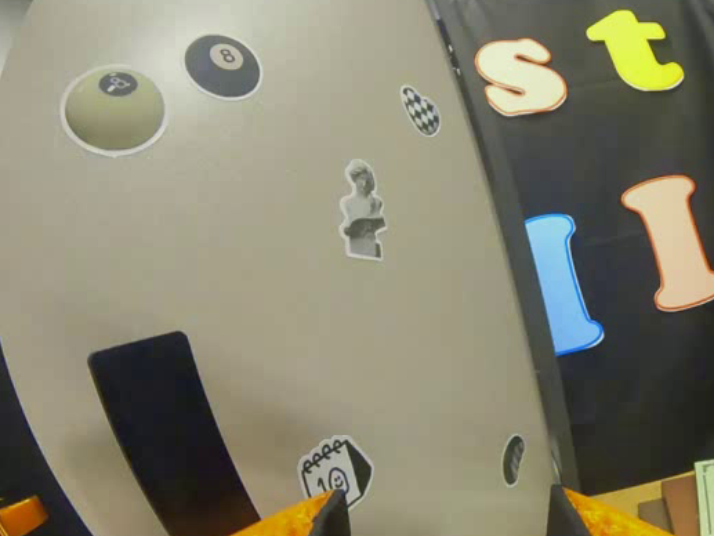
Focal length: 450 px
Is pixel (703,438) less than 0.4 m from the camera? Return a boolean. False
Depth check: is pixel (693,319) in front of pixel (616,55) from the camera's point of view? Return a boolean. True
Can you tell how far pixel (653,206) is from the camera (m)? 0.707 m.
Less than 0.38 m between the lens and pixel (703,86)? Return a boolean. False
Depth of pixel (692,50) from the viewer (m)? 0.697 m.
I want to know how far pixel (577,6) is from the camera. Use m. 0.795 m.
